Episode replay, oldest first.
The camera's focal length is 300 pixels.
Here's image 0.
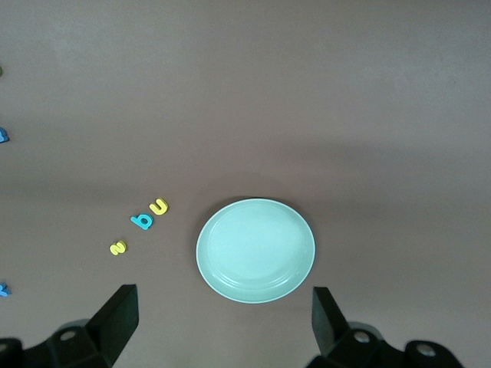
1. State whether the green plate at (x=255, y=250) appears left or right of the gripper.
Right, as far as I can tell.
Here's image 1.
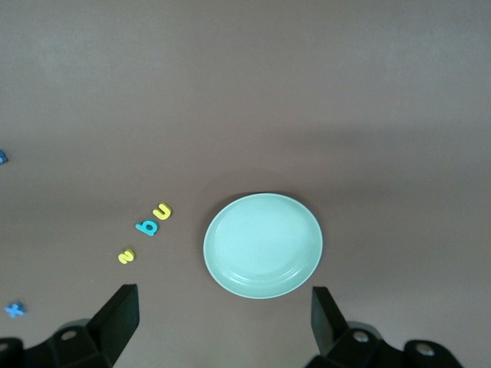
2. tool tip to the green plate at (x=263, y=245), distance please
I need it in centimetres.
About 35.8 cm from the green plate at (x=263, y=245).
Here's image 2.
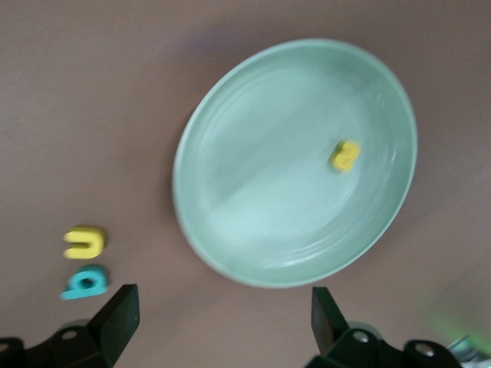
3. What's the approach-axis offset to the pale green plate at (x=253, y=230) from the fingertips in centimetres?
9.6 cm forward.
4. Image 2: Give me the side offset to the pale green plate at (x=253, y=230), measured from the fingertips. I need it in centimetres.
Estimate: 1.7 cm right.
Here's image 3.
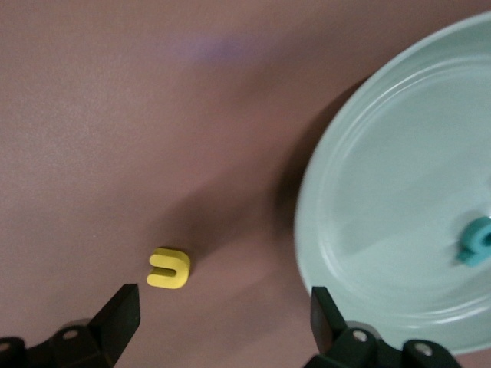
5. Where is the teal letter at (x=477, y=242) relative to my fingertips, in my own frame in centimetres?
Estimate: 15.6 cm right, 2.1 cm up and 2.2 cm forward.
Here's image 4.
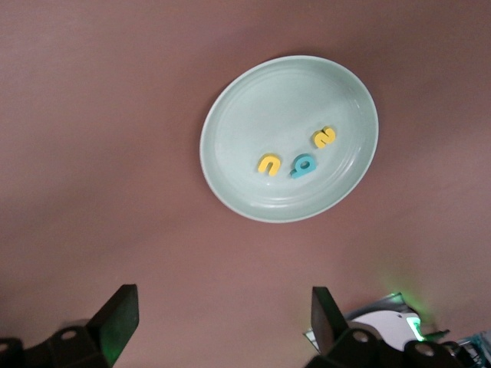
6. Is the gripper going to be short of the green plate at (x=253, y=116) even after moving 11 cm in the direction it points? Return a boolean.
True
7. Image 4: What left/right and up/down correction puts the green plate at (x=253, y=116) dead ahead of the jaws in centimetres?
Roughly 1.9 cm right and 11.5 cm up.
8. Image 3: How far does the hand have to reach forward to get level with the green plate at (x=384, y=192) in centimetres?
Looks like 1.7 cm.
